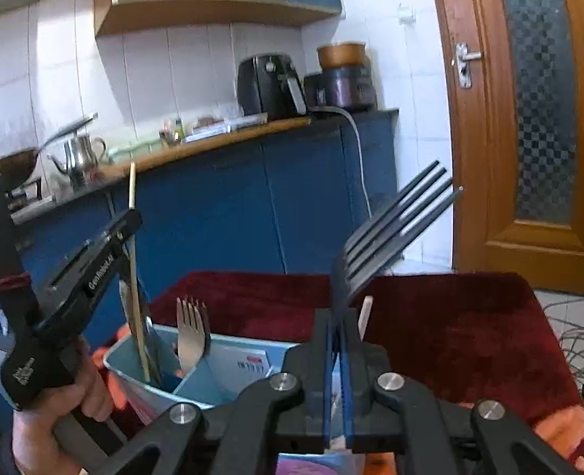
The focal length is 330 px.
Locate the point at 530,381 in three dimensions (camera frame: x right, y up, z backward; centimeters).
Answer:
(22.1, -13.9, -22.5)

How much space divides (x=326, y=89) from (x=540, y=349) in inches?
51.11

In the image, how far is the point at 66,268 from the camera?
210 mm

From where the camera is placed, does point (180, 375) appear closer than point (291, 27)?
Yes

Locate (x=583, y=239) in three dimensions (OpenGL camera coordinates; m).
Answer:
(1.153, -0.008, -0.912)

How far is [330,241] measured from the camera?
48.70 inches

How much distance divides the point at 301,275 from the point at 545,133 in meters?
1.095

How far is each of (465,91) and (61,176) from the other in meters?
1.527

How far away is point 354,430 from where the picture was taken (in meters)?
0.067

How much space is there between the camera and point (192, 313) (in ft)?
0.740

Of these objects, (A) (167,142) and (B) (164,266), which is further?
(A) (167,142)

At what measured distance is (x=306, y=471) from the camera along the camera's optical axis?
0.167 meters

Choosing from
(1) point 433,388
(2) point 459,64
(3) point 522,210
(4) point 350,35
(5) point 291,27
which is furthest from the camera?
(5) point 291,27

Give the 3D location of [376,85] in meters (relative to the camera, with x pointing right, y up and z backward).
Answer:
(0.388, 0.727, -1.400)

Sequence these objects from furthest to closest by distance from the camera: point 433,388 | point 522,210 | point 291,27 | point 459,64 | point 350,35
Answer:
point 291,27
point 350,35
point 522,210
point 459,64
point 433,388

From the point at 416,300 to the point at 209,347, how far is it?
10.74 inches

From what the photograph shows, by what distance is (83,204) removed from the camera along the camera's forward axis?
623 mm

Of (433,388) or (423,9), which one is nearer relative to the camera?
(433,388)

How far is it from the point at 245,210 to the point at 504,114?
1003mm

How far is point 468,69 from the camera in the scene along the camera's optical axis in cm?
98.5

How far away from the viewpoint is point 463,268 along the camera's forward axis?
1.346m

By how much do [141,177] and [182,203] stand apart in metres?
0.132

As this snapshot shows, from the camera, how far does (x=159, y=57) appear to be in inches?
43.35
